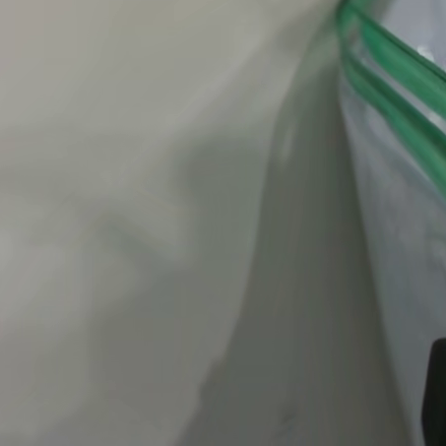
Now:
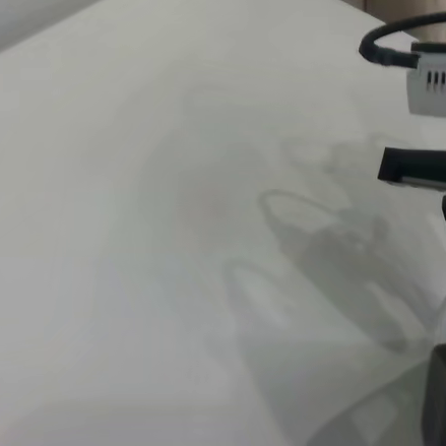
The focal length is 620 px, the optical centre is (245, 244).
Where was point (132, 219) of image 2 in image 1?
out of view
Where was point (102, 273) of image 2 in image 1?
out of view
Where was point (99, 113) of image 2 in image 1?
out of view
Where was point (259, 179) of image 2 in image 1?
out of view
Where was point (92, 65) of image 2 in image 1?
out of view
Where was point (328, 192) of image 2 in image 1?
out of view
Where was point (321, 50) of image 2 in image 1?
out of view
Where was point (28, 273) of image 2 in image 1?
out of view
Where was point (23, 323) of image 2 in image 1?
out of view
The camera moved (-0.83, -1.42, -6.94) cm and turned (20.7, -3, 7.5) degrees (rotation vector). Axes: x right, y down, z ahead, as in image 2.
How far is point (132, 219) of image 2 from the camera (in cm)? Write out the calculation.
Match in image 1: out of view, so can't triangulate
Depth by eye ≈ 29.8 cm
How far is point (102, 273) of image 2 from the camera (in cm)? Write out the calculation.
Match in image 1: out of view, so can't triangulate
Depth by eye ≈ 27.3 cm
